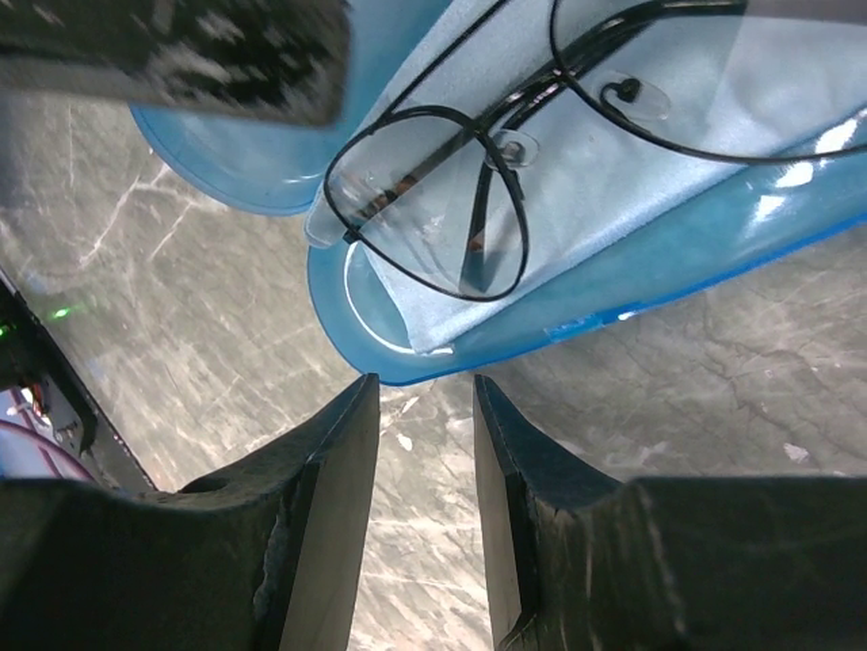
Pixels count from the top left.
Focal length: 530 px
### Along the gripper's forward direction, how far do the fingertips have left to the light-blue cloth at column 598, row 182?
That'd be 1.3 centimetres.

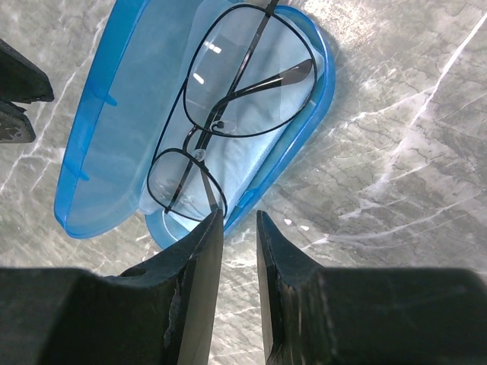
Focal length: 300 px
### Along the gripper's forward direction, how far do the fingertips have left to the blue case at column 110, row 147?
That'd be 1.6 centimetres.

